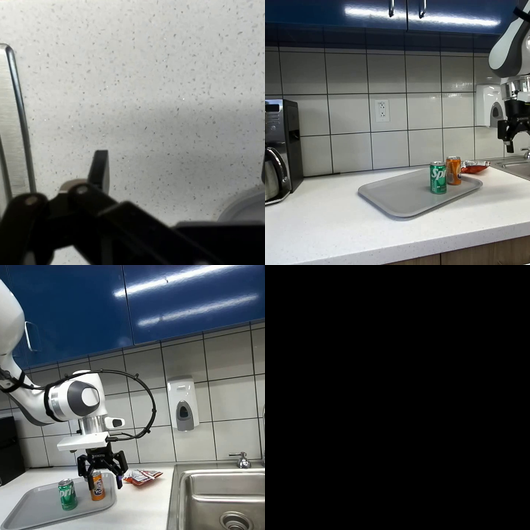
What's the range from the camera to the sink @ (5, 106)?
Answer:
12.4 inches
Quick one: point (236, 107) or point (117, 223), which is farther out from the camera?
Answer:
point (236, 107)
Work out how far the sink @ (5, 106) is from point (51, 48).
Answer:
3.3 inches
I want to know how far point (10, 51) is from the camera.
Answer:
11.8 inches
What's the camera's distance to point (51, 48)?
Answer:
11.8 inches
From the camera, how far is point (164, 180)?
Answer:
13.2 inches
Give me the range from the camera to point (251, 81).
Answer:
11.8 inches
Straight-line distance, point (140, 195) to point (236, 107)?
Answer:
5.8 inches
